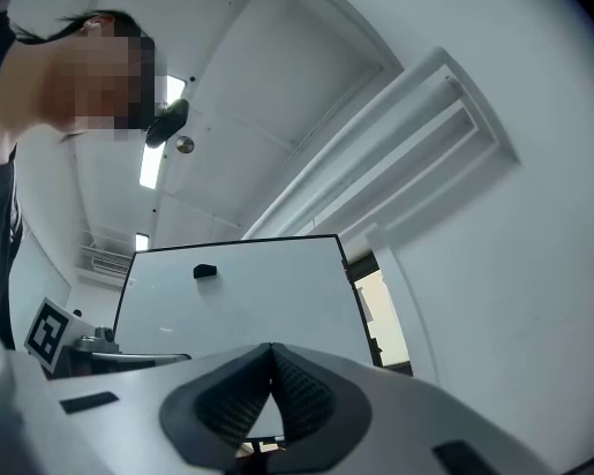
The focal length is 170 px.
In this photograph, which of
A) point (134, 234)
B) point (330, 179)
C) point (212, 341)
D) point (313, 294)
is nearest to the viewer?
point (212, 341)

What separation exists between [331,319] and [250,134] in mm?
2183

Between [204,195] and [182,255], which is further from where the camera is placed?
[204,195]

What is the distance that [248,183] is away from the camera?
246.5cm

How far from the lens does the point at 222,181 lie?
2.34 m

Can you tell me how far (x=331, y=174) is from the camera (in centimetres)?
107.3

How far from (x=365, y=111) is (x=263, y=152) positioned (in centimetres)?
166.5

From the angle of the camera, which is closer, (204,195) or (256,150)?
(256,150)

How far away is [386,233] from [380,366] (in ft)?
2.59

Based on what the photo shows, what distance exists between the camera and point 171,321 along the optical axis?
1.926ft

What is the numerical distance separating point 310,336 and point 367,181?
101.9 cm

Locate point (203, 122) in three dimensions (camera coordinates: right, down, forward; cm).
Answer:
(-104.6, -140.0, 171.1)

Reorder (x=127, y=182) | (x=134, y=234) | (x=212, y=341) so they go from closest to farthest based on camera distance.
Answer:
(x=212, y=341) < (x=127, y=182) < (x=134, y=234)

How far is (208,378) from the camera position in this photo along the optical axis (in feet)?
0.16

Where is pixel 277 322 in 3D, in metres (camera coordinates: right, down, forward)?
(-0.076, 0.354, 0.667)

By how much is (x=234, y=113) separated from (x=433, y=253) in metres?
2.27

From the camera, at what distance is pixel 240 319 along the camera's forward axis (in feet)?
2.13

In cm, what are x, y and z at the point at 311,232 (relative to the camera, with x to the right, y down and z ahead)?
(12.0, -4.2, 139.3)

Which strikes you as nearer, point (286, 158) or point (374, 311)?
point (374, 311)

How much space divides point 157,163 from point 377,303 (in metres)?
2.40

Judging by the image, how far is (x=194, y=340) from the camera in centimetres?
56.0

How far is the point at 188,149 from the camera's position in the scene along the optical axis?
4.986 feet

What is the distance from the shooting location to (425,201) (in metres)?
0.97
